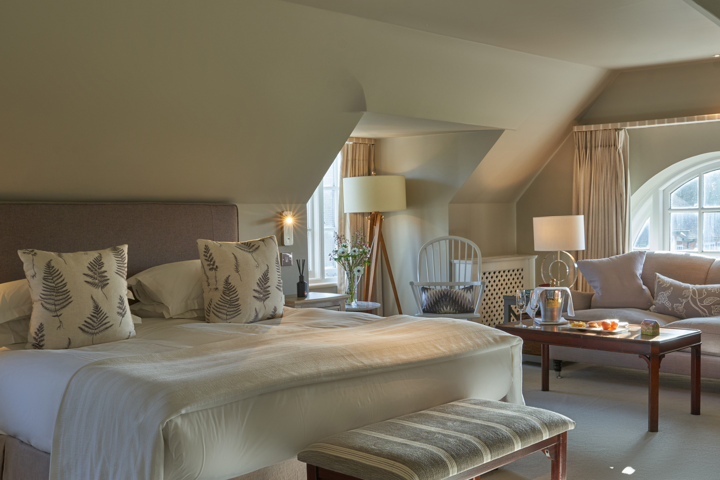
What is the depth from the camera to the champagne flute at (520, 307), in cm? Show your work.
Opposite edges: (521, 289), (521, 327)
Physical span across the line of sight ≈ 24.5 cm
Span in the image = 327 − 289 = 38 px
Focal length ≈ 630 px
Depth = focal length × physical span / span in the image = 630 × 24.5 / 38 = 406.2 cm
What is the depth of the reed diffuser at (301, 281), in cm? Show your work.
Opposite edges: (302, 259), (302, 297)
Physical span across the line of sight ≈ 28.4 cm
Span in the image = 297 − 259 = 38 px
Depth = focal length × physical span / span in the image = 630 × 28.4 / 38 = 470.8 cm
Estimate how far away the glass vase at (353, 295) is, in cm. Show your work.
Opposite edges: (361, 269), (354, 308)
Physical span across the line of sight ≈ 33.7 cm
Span in the image = √((361 − 354)² + (308 − 269)²) = 40 px
Depth = focal length × physical span / span in the image = 630 × 33.7 / 40 = 530.8 cm
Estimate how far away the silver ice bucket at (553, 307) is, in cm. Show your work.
Opposite edges: (552, 287), (552, 322)
Physical span across the line of sight ≈ 22.6 cm
Span in the image = 322 − 287 = 35 px
Depth = focal length × physical span / span in the image = 630 × 22.6 / 35 = 406.8 cm
